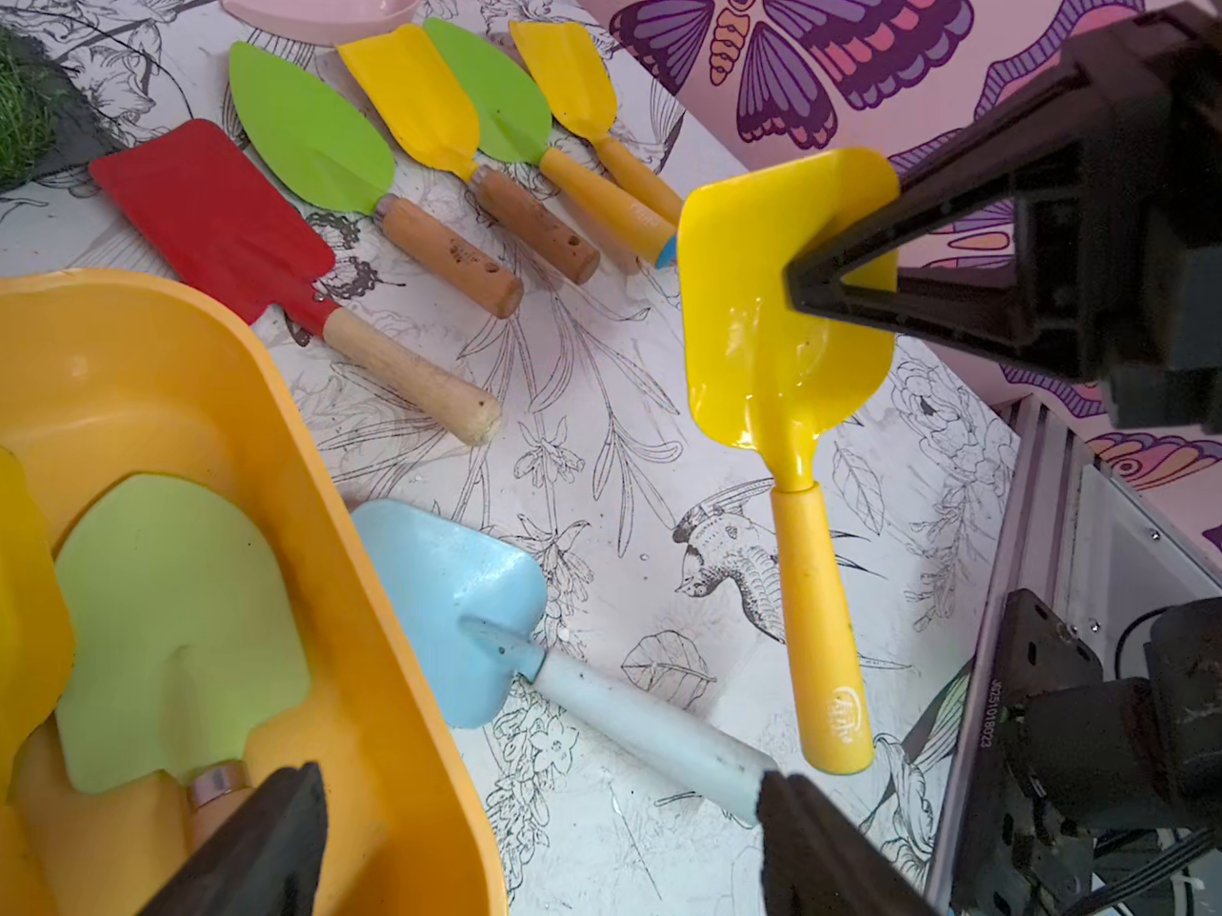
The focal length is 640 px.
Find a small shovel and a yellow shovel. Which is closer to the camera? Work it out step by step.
Small shovel: pixel (324, 151), depth ≈ 33.5 cm
Yellow shovel: pixel (788, 373), depth ≈ 20.2 cm
Depths: 20.2 < 33.5
Closer to the camera: yellow shovel
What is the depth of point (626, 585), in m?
0.304
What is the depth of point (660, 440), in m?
0.352
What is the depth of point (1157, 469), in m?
0.513
